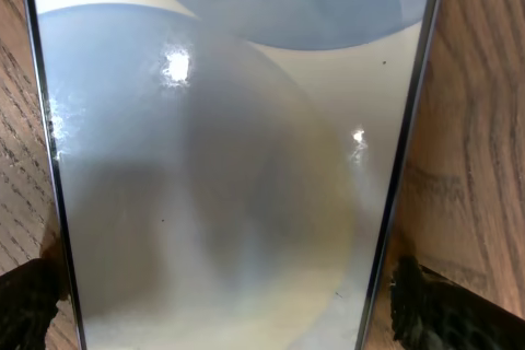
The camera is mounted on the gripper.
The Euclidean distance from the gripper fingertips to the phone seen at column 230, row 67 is 5.6 cm.
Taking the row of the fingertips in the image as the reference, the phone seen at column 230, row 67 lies above it.
